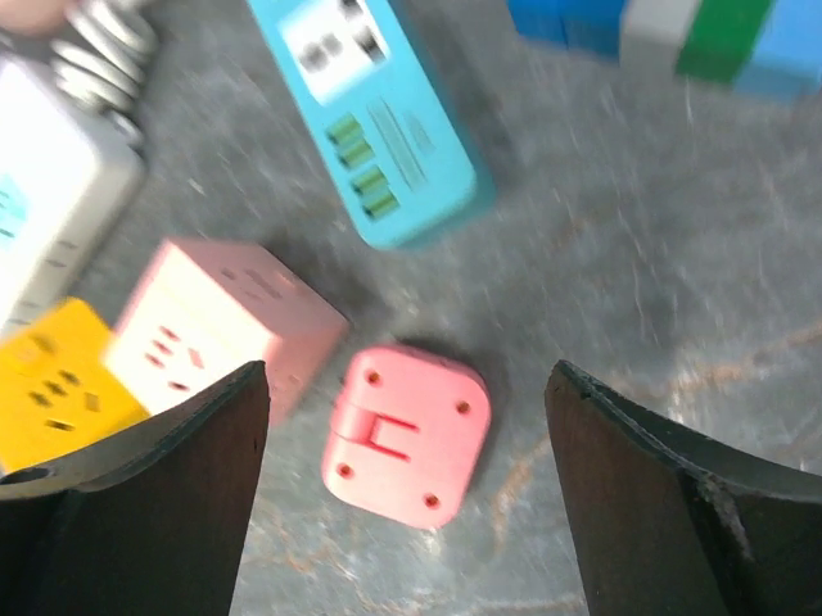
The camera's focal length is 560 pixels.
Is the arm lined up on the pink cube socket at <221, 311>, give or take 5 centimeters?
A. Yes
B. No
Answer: B
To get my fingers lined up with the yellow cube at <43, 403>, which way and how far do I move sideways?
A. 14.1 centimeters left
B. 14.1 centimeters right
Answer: A
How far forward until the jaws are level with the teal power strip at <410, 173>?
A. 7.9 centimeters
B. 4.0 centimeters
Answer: A
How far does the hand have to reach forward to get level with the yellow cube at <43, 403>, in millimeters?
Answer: 25 millimeters
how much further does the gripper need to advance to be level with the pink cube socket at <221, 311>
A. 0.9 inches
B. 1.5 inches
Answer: B
